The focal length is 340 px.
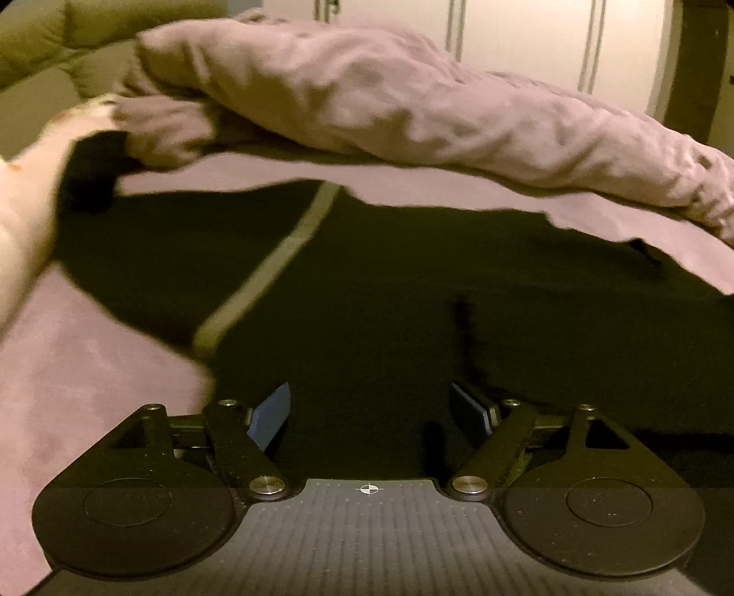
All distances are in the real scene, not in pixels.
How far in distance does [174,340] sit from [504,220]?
315mm

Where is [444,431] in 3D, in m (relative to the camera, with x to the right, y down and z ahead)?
(0.038, 0.064, 0.161)

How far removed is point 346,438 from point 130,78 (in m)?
0.637

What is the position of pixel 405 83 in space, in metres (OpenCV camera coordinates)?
(0.052, -0.312, 0.414)

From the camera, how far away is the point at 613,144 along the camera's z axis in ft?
1.261

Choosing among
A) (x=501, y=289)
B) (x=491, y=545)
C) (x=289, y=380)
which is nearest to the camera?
(x=491, y=545)

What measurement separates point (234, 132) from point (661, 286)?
0.633 metres

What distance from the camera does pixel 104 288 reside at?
23.0 centimetres

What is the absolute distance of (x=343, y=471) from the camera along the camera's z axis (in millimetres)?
140

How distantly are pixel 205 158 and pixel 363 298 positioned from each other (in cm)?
42.6

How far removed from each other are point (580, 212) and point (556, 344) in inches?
11.51

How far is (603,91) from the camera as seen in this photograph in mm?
1370

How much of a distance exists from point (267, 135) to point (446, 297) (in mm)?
444

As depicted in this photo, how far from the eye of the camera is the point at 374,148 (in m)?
0.452

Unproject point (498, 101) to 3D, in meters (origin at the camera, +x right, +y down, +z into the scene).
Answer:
(0.188, -0.294, 0.412)

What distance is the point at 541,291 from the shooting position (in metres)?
0.251

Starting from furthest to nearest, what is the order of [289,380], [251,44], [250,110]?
[250,110] > [251,44] > [289,380]

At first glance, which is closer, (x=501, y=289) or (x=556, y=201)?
(x=501, y=289)

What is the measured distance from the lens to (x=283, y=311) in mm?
213

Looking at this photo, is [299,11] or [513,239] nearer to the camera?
[513,239]

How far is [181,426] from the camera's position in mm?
85

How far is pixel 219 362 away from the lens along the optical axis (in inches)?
7.20

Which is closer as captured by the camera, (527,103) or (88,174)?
(88,174)
